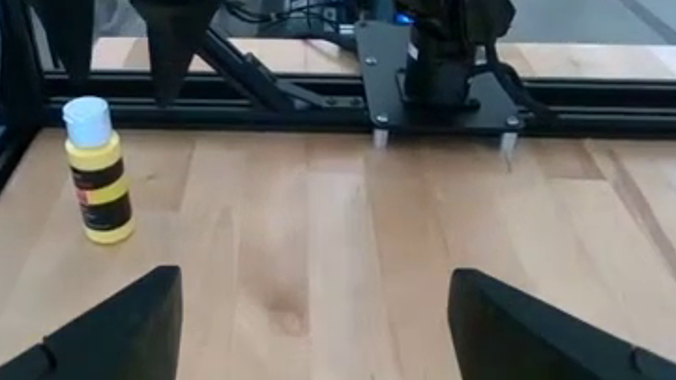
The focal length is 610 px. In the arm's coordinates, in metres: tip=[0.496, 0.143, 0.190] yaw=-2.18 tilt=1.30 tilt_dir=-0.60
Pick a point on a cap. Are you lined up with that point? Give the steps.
Cap: at (85, 115)
Spot straight below the gripper: below the picture
Offset right in the picture: about -0.122 m
Offset up in the picture: about 0.244 m
Picture right, in the arm's axes = (cos(yaw), sin(yaw)) = (cos(-2.18), sin(-2.18)) = (-0.572, -0.820)
Picture up, in the arm's axes = (-sin(yaw), cos(yaw)) = (0.820, -0.572)
Move = offset right * picture right + offset up * picture up = -0.122 * (-0.572, -0.820) + 0.244 * (0.820, -0.572) = (0.270, -0.040) m
New position = tip + move = (0.496, 0.143) + (0.270, -0.040) = (0.766, 0.103) m
Length of the move = sqrt(0.270^2 + (-0.040)^2) = 0.273 m
Lined up (within 0.02 m)? 0.273 >= 0.02, so no
